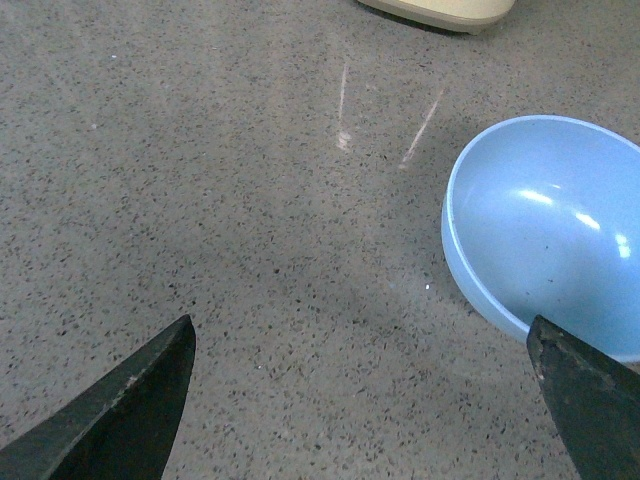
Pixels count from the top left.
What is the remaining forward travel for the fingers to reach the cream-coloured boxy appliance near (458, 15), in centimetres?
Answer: Roughly 28 cm
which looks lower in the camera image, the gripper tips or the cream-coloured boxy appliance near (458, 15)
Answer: The gripper tips
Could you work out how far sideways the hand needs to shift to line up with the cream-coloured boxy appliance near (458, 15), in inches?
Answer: Right by 4 in
